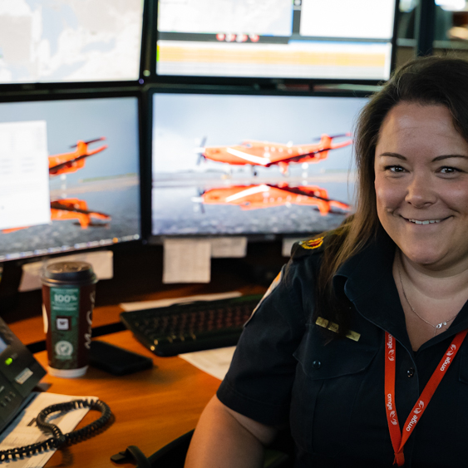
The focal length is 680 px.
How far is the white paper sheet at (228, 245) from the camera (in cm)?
168.8
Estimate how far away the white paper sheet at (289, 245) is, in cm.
174.5
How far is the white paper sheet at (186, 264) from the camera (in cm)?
165.1
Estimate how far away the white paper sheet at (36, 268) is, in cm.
154.0
